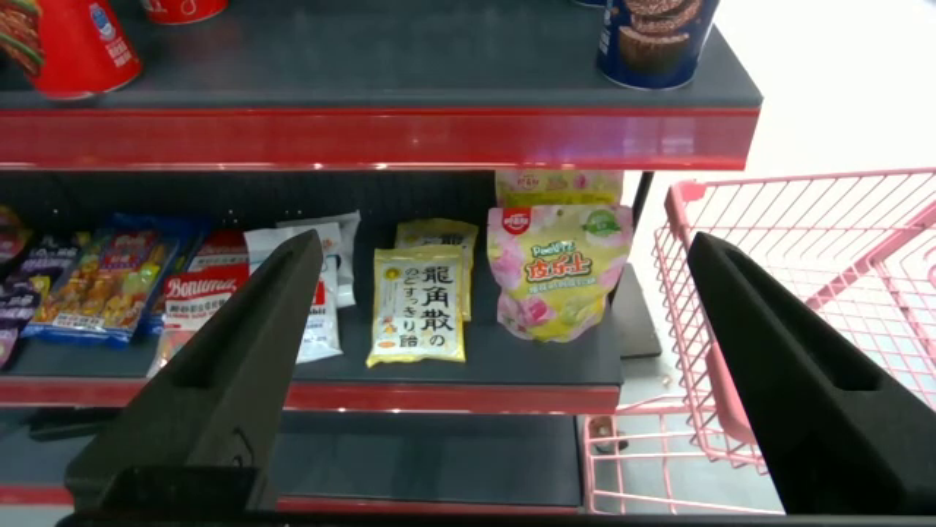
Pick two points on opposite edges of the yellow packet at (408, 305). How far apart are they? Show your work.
Physical size ≈ 12.2 cm
Edges: (375, 306), (460, 305)
Size in pixels = √((460 − 375)² + (306 − 305)²) = 85 px
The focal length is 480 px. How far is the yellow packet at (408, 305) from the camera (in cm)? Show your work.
Distance from the camera = focal length × physical size ÷ size in pixels = 480 × 12.2 ÷ 85 = 68.9 cm
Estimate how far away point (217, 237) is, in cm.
79.7
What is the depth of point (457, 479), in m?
0.980
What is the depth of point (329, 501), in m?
0.945
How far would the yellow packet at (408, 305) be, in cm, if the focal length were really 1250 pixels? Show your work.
Distance from the camera = focal length × physical size ÷ size in pixels = 1250 × 12.2 ÷ 85 = 179.4 cm
